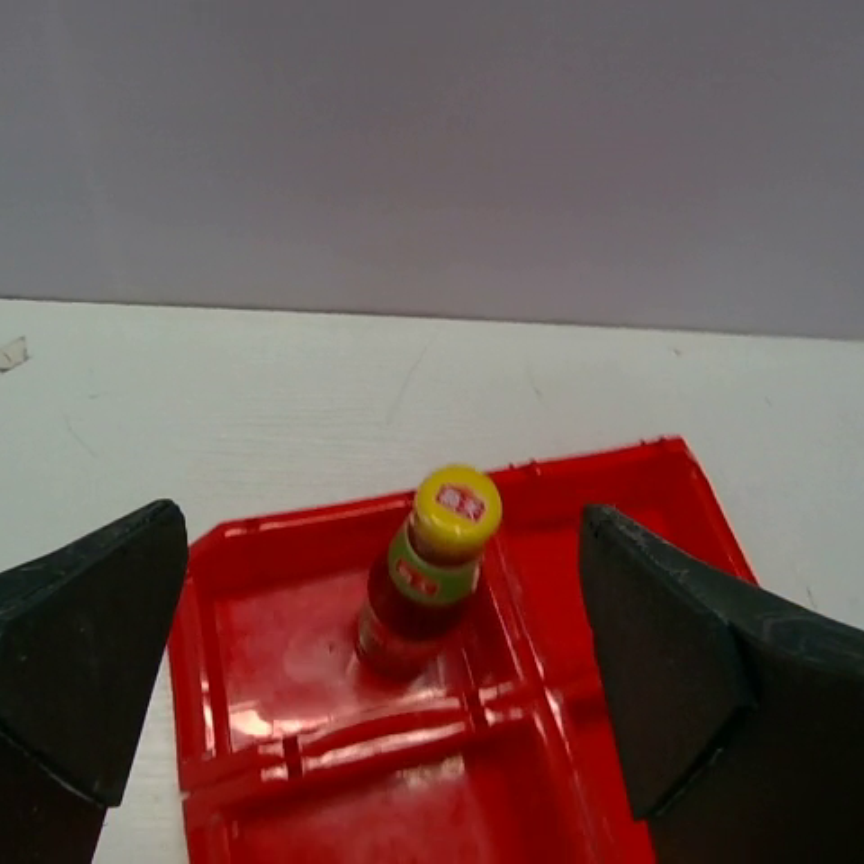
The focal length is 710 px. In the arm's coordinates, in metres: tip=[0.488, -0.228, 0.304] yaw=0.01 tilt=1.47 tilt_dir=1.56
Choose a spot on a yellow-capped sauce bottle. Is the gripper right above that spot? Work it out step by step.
Yellow-capped sauce bottle: at (423, 584)
Where the gripper would land: (316, 724)
Gap right in the image ≈ 0.037 m
Gap up in the image ≈ 0.044 m
Image right, in the arm's axes = (cos(yaw), sin(yaw)) = (cos(0.01), sin(0.01)) = (1.000, 0.010)
Image up, in the arm's axes = (-sin(yaw), cos(yaw)) = (-0.010, 1.000)
Move = gap right * image right + gap up * image up = 0.037 * (1.000, 0.010) + 0.044 * (-0.010, 1.000) = (0.037, 0.044) m
New position = tip + move = (0.488, -0.228) + (0.037, 0.044) = (0.525, -0.184) m
Distance to move = sqrt(0.037^2 + 0.044^2) = 0.057 m
Lined up (within 0.02 m)? 0.057 >= 0.02, so no
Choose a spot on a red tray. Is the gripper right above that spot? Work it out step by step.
Red tray: at (315, 760)
Where the gripper would land: (316, 724)
Gap right in the image ≈ 0.001 m
Gap up in the image ≈ -0.015 m
Image right, in the arm's axes = (cos(yaw), sin(yaw)) = (cos(0.01), sin(0.01)) = (1.000, 0.010)
Image up, in the arm's axes = (-sin(yaw), cos(yaw)) = (-0.010, 1.000)
Move = gap right * image right + gap up * image up = 0.001 * (1.000, 0.010) + (-0.015) * (-0.010, 1.000) = (0.001, -0.015) m
New position = tip + move = (0.488, -0.228) + (0.001, -0.015) = (0.489, -0.243) m
Distance to move = sqrt(0.001^2 + (-0.015)^2) = 0.015 m
Lined up (within 0.02 m)? 0.015 < 0.02, so yes
